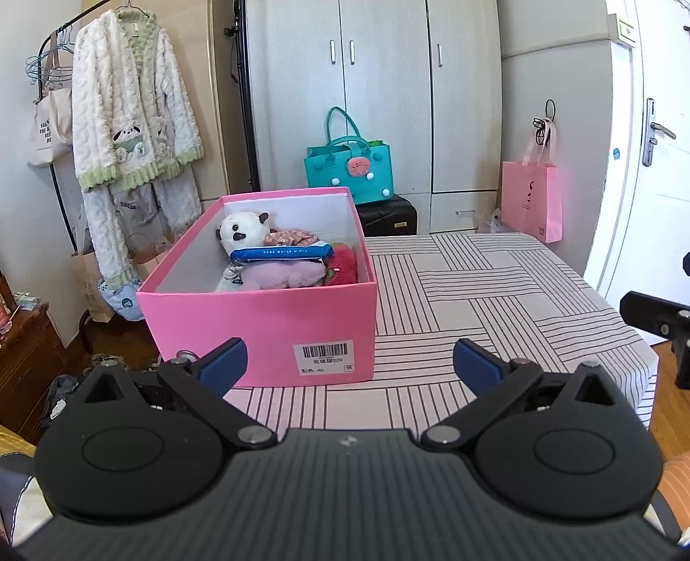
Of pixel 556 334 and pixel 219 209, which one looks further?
pixel 219 209

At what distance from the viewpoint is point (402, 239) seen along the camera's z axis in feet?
1.865

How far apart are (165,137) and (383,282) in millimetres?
998

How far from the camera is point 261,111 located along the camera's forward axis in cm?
107.2

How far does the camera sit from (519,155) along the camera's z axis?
3.749ft

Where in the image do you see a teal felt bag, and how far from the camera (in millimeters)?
(349, 171), 1035 millimeters

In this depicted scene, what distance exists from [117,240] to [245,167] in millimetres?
743

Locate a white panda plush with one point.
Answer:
(242,229)

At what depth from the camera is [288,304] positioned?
0.235 m

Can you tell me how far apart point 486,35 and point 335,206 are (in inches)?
46.82

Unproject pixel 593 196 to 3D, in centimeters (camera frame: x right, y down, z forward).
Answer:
(74.2, -21.0, 74.5)

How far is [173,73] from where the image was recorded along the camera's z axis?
2.972ft

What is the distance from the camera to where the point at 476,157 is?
1267 millimetres

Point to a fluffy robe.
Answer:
[130,117]

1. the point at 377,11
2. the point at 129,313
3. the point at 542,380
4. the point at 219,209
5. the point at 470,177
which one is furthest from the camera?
the point at 470,177

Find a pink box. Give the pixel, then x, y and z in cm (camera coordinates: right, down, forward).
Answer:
(263, 322), at (-6.5, 4.3, 24.2)

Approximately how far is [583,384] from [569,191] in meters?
1.060

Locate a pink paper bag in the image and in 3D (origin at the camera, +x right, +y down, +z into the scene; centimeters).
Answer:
(533, 199), at (65.5, -23.6, 98.2)

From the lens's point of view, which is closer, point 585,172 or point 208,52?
point 585,172

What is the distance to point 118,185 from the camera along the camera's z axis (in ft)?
2.559

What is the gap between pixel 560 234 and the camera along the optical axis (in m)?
0.921

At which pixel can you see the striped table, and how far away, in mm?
(475, 302), 391 mm

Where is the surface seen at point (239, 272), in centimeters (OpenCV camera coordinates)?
(-16.0, 1.0, 45.9)
